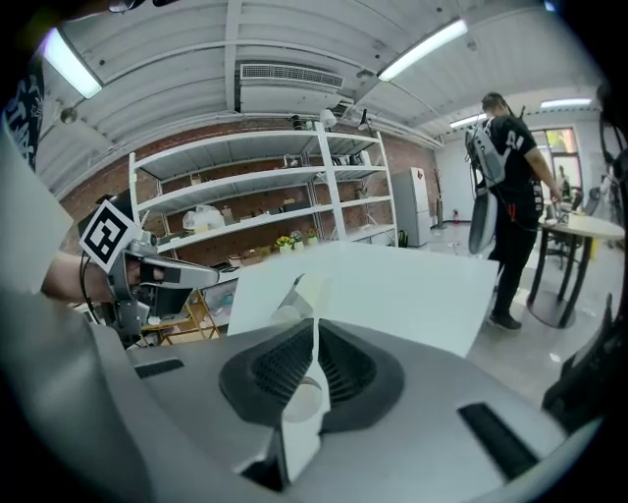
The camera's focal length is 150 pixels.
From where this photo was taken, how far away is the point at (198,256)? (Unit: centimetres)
164.2 centimetres
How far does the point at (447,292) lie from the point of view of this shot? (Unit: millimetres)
230 millimetres
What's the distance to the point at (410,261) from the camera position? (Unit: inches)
16.1 inches
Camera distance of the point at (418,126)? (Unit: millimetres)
2611 millimetres
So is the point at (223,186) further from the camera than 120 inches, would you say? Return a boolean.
false
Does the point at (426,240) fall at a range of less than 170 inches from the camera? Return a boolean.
true
